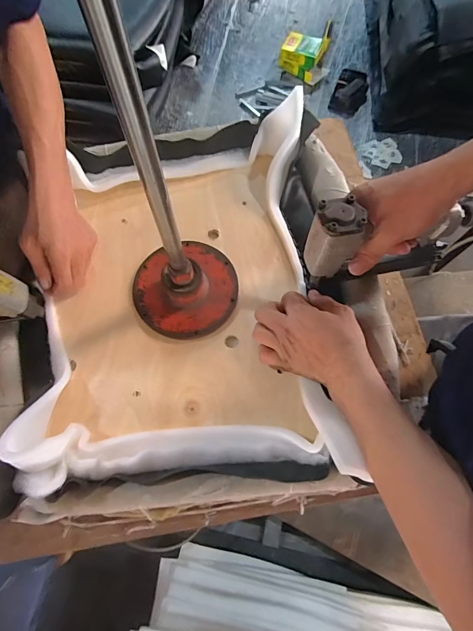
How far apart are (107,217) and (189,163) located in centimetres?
16.0

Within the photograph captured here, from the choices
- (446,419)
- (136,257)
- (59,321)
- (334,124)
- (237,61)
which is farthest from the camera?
(237,61)

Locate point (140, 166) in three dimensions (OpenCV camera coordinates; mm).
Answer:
(-74, -114, 271)

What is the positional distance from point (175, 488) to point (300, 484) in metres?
0.144

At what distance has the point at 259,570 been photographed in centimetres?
113.8

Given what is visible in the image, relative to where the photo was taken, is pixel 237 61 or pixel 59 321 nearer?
pixel 59 321

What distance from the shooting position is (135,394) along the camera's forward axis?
1.512ft

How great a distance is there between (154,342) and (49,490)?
0.671ft

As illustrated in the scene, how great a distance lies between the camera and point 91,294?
1.652 ft

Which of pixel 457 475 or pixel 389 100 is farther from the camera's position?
pixel 389 100

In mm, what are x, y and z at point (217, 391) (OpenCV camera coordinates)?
(-25, 101, 470)

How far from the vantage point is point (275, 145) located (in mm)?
577

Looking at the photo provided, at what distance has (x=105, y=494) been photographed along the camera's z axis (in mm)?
399

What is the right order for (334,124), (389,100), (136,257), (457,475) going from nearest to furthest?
1. (457,475)
2. (136,257)
3. (334,124)
4. (389,100)

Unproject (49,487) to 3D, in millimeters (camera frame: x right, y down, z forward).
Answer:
(-198, 181, 368)

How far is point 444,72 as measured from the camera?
855 millimetres

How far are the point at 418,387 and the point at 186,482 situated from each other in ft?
1.134

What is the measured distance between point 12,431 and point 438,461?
42.0cm

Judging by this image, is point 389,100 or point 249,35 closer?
point 389,100

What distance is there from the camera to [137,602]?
123.4 centimetres

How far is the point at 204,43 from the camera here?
45.26 inches

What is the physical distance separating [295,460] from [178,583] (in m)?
0.826

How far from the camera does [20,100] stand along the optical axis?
44.1 centimetres
